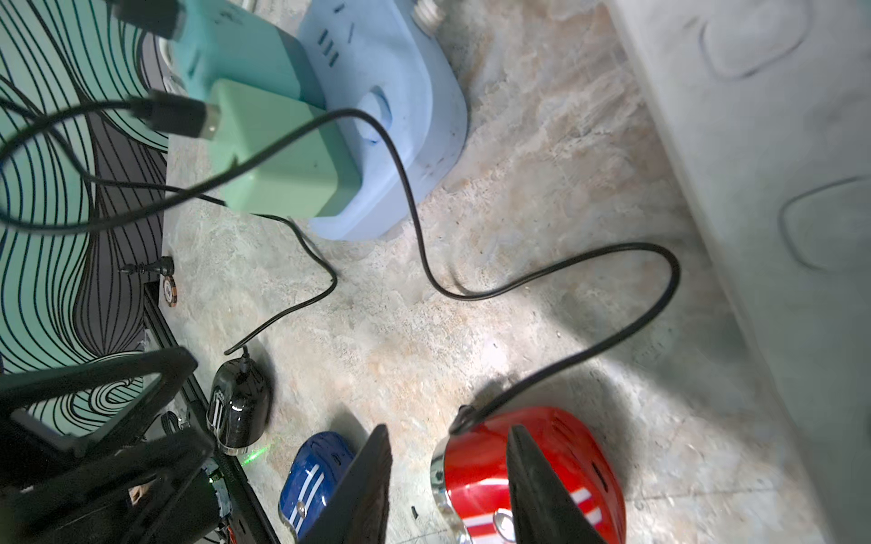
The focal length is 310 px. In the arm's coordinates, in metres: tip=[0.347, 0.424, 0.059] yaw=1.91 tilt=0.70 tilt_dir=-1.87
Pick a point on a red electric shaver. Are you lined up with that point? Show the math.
Red electric shaver: pixel (557, 452)
Where the gripper would land, going straight down: (503, 386)
Gap right in the picture ≈ 0.028 m
Gap up in the picture ≈ -0.006 m
Picture right, in the arm's axes = (cos(yaw), sin(yaw)) = (cos(1.91), sin(1.91)) = (-0.333, 0.943)
Picture up, in the arm's axes = (-sin(yaw), cos(yaw)) = (-0.943, -0.333)
Move = gap right · picture right + gap up · picture up = 0.028 · (-0.333, 0.943) + (-0.006) · (-0.943, -0.333) = (-0.004, 0.028) m
Goal = tip + move = (0.347, 0.424) + (-0.004, 0.028) = (0.343, 0.452) m
Length of the move = √((-0.004)² + 0.028²) = 0.028 m
Lined up (within 0.02 m)? 0.028 ≥ 0.02, so no
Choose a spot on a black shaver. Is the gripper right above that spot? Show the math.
Black shaver: pixel (240, 405)
Where the gripper would land, going straight down: (503, 386)
Gap right in the picture ≈ -0.223 m
Gap up in the picture ≈ -0.066 m
Picture right, in the arm's axes = (cos(yaw), sin(yaw)) = (cos(1.91), sin(1.91)) = (-0.333, 0.943)
Picture up, in the arm's axes = (-sin(yaw), cos(yaw)) = (-0.943, -0.333)
Move = gap right · picture right + gap up · picture up = -0.223 · (-0.333, 0.943) + (-0.066) · (-0.943, -0.333) = (0.136, -0.188) m
Goal = tip + move = (0.347, 0.424) + (0.136, -0.188) = (0.483, 0.236) m
Length of the move = √(0.136² + (-0.188)²) = 0.232 m
Lined up (within 0.02 m)? 0.232 ≥ 0.02, so no
